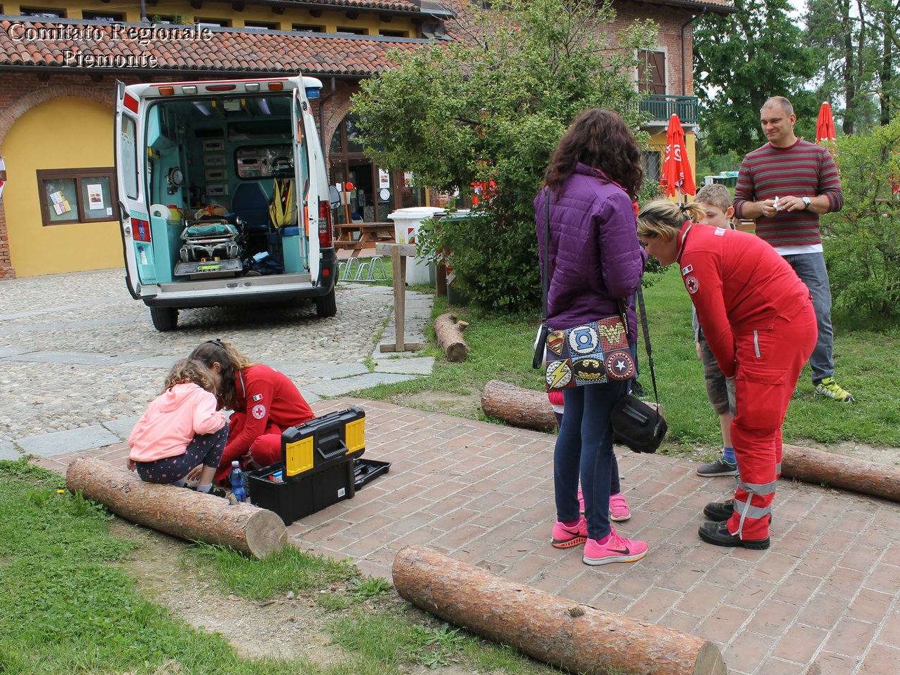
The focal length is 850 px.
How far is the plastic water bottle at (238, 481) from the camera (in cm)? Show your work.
Edge pixels: (233, 461), (242, 502)
Real size ≈ 22.2 cm
Apparent size = √((242 - 233)² + (502 - 461)²) = 42 px
Depth = focal length · real size / apparent size = 850 · 22.2 / 42 = 449.3 cm
